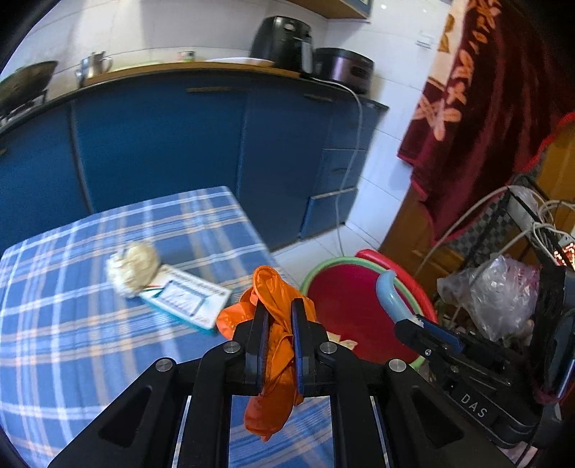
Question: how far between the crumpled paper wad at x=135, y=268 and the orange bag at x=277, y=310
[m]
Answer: 0.168 m

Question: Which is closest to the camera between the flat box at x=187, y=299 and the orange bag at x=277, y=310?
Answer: The orange bag

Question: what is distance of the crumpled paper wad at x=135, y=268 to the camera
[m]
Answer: 0.188 m

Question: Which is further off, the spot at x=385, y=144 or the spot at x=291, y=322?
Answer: The spot at x=385, y=144

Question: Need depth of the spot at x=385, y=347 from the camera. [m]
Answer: 0.415 m

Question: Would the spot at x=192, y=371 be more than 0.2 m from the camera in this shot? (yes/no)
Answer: No

